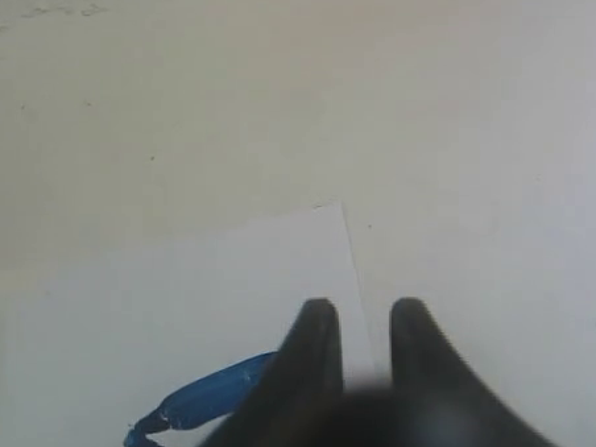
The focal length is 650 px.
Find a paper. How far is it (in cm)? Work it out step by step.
Location: (144, 321)
Edges: (1, 438), (350, 254)
Span in pixels = sqrt((350 - 1)**2 + (438 - 254)**2) = 395 px
Physical span ~ 21.6 cm
Depth = focal length * physical span / span in pixels = 650 * 21.6 / 395 = 35.5 cm
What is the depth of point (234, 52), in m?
0.494
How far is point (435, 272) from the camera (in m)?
0.384
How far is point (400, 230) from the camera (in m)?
0.401
